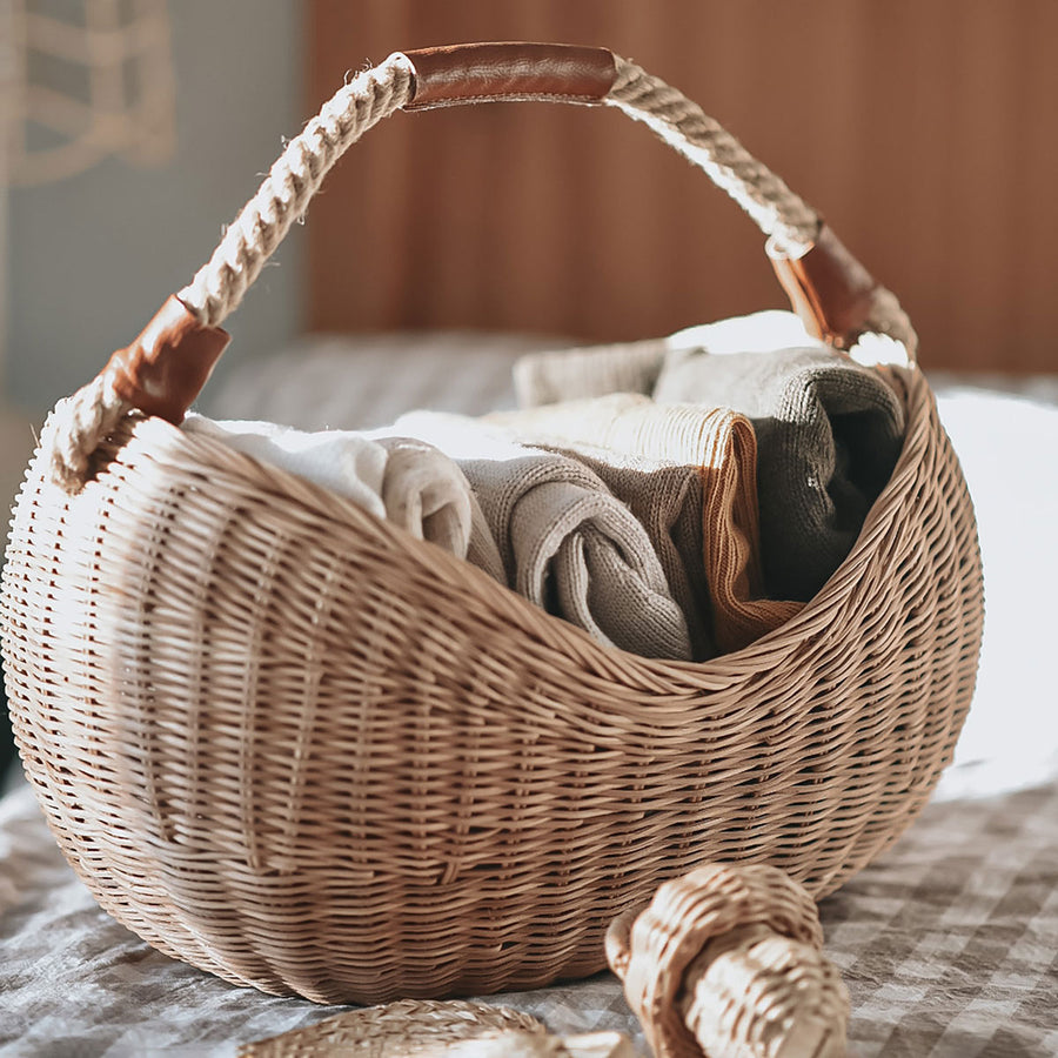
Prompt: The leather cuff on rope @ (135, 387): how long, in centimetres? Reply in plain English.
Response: Maybe 8.8 cm.

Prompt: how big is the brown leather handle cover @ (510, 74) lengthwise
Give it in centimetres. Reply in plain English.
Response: close to 9.1 cm

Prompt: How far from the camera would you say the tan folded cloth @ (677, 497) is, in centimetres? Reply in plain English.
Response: 86.7 cm or so.

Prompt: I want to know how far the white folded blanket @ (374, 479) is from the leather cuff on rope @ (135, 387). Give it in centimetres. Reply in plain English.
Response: ~10.8 cm

